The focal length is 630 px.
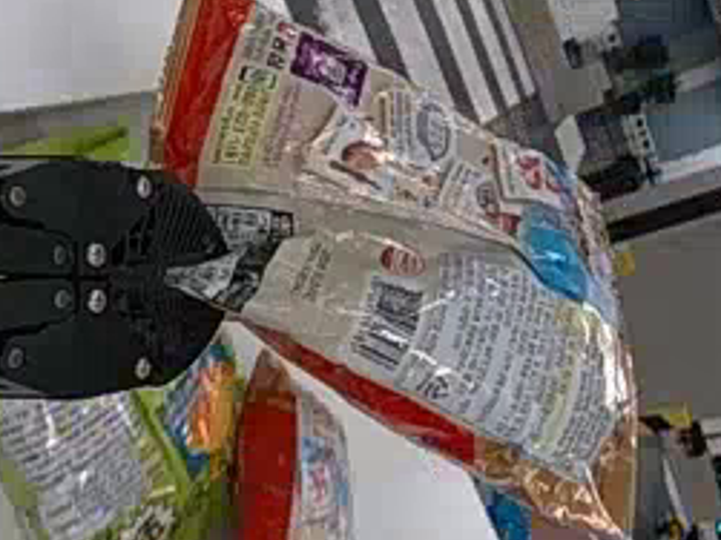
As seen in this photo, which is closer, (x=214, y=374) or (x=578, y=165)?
(x=214, y=374)

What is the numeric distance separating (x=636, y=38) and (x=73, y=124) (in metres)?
14.232

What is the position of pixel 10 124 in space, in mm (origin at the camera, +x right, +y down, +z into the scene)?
(-168, -70, 314)

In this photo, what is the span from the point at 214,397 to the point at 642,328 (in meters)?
1.993

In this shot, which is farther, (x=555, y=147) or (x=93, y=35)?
(x=555, y=147)

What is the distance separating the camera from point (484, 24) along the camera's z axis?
4740 mm

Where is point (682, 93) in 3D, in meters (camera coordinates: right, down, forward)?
(6.682, -3.680, 12.399)

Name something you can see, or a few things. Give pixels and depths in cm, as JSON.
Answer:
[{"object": "red bag", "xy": [297, 492], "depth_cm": 34.4}]

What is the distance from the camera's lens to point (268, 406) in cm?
38.3

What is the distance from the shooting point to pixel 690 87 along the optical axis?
484.72 inches

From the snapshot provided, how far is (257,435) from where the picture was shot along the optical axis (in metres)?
0.370

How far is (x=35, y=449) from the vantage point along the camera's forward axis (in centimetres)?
28.5

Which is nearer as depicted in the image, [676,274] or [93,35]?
[93,35]

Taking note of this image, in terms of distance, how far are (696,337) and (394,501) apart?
1.839 meters

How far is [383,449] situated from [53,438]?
0.303 m

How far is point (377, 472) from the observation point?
52.0cm

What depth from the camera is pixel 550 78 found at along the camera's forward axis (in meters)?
6.337

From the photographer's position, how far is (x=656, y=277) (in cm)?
198.2
